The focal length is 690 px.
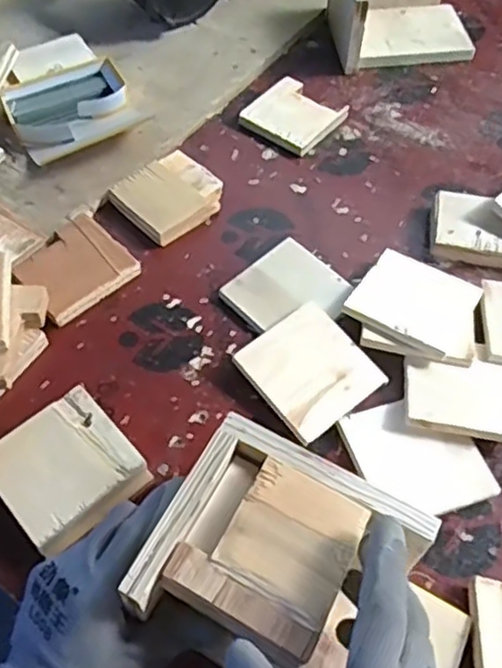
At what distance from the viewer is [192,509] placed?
41.6 cm

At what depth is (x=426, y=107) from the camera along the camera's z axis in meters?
0.751

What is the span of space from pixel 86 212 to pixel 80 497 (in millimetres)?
289

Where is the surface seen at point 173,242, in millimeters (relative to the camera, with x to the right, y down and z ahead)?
(-73, -85, 638)

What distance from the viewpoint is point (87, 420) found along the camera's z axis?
50.5 centimetres

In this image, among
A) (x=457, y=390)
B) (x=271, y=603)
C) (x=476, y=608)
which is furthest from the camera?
(x=457, y=390)

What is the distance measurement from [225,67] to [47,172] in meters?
0.245

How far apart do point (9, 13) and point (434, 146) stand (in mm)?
521

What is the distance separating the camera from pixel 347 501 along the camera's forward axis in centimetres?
41.9

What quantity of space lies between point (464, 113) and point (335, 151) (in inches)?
6.15

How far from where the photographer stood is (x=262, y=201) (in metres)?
0.672

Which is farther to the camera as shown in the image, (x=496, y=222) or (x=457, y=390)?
(x=496, y=222)

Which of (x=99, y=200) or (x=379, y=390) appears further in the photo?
(x=99, y=200)

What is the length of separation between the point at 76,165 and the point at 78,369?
0.228 m

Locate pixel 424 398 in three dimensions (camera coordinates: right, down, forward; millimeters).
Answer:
(133, 49, 541)

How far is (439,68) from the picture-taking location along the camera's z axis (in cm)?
78.7

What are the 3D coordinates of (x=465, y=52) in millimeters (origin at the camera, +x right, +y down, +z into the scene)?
(247, -324, 786)

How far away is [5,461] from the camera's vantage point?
19.13 inches

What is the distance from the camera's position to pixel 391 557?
36.8 centimetres

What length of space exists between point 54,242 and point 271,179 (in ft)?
0.736

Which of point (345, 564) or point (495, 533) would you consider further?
point (495, 533)

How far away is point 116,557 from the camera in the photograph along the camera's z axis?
41.1 centimetres

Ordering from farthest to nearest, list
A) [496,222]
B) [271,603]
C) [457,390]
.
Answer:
[496,222] → [457,390] → [271,603]
